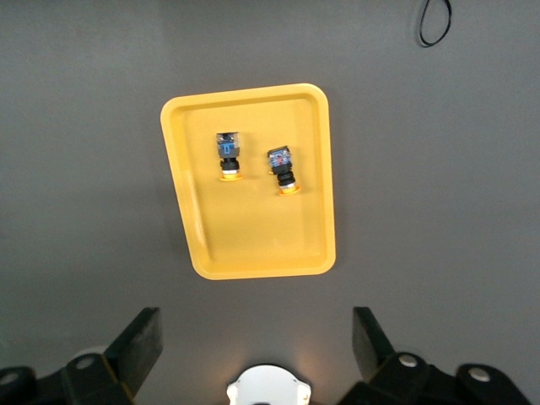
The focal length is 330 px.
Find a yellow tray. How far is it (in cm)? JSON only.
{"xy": [246, 231], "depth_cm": 61.1}
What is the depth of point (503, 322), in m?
0.64
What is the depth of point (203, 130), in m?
0.55
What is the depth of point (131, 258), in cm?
65.1
